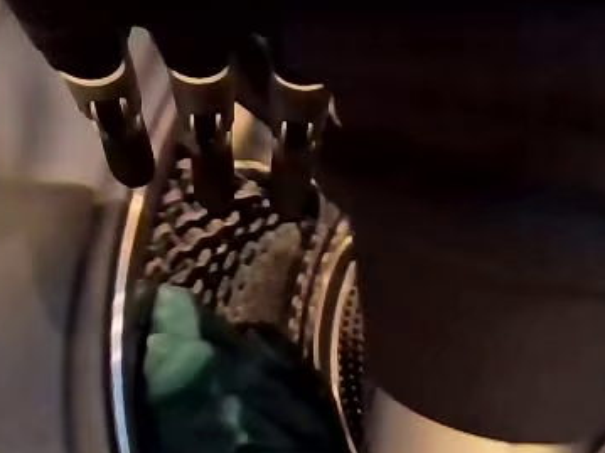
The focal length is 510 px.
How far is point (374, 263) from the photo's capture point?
6.5cm

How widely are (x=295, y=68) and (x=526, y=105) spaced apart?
3.0 centimetres

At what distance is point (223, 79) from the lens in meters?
0.126

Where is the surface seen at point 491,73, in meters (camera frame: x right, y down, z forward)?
(0.019, -0.015, 0.052)

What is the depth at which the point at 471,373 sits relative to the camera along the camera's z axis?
0.215ft

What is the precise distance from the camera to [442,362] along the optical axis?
0.066 metres

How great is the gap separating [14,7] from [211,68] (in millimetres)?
40

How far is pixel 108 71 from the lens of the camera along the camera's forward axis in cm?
11.2

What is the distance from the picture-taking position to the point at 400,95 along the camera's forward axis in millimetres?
59

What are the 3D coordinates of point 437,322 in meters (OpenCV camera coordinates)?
(0.017, 0.012, 0.064)

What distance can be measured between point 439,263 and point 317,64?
2.9 cm

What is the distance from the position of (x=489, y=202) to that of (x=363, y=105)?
19mm

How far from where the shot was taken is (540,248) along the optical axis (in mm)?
54

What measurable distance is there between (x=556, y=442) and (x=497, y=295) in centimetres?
2.8

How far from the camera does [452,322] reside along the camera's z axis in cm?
6.3

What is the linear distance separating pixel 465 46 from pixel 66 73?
0.287 ft

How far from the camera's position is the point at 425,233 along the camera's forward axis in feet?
0.197

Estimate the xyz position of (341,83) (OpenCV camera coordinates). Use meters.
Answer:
(0.005, -0.018, 0.064)
